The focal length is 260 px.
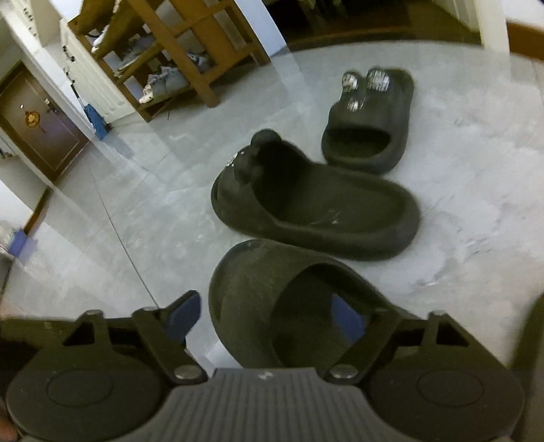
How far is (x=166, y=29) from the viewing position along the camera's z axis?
538 millimetres

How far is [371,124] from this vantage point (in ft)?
0.83

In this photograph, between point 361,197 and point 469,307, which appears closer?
point 469,307

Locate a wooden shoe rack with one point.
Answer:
(165,53)

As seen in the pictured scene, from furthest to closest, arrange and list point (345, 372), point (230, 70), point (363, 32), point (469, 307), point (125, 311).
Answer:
point (230, 70) → point (363, 32) → point (125, 311) → point (469, 307) → point (345, 372)

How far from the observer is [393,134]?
0.839ft

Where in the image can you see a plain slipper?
(250, 287)

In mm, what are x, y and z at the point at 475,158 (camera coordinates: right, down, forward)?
(224, -71, 222)

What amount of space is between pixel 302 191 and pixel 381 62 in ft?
1.33

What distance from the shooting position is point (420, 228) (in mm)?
213

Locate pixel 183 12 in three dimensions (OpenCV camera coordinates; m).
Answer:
(-0.245, -0.598, 0.552)

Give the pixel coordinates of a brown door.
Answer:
[34, 128]

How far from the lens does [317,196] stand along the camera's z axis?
0.27 metres

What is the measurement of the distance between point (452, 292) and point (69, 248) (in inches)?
36.90

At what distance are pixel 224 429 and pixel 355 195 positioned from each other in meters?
0.23

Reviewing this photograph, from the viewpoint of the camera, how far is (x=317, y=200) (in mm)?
264

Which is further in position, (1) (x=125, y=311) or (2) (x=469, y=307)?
(1) (x=125, y=311)

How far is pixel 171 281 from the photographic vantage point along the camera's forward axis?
0.33 m

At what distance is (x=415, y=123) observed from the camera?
0.978 ft

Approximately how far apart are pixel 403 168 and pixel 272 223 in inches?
6.19
